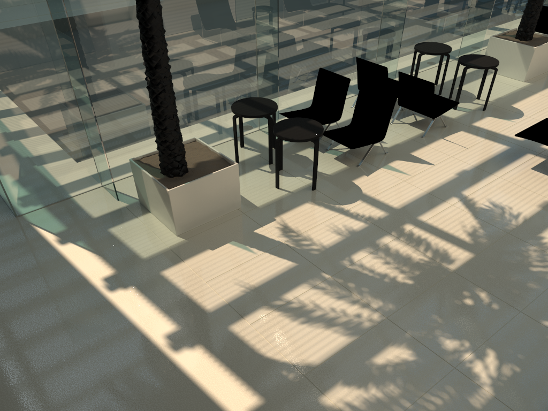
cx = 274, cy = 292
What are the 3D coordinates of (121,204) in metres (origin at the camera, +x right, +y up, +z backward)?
(-2.07, 1.20, -6.36)

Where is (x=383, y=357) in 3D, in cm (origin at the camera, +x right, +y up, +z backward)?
(104, -61, -441)

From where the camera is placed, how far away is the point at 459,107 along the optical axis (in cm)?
859

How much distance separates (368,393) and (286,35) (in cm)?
590

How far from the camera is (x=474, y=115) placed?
8324 mm

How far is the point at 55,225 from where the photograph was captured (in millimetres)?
6009

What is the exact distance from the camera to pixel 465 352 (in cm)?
444

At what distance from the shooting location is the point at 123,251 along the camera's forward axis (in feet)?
18.4

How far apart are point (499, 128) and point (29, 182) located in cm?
739

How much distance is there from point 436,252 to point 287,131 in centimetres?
250

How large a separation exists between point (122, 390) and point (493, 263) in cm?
425

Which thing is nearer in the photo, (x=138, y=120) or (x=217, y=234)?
(x=217, y=234)

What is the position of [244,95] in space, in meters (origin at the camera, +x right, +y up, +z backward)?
(-0.46, 3.13, -7.42)

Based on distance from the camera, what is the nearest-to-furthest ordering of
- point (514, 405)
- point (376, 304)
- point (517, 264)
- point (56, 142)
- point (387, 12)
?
point (514, 405), point (376, 304), point (517, 264), point (56, 142), point (387, 12)

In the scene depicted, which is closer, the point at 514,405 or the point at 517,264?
the point at 514,405

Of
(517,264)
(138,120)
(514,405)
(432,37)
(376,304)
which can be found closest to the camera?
(514,405)

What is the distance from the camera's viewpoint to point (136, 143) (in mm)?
6676

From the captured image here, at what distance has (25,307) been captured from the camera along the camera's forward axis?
16.2ft

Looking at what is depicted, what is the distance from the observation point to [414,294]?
5.02 m

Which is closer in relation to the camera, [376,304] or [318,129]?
[376,304]

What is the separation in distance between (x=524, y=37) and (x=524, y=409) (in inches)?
344

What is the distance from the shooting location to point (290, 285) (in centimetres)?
514

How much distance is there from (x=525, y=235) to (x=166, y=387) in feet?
15.2
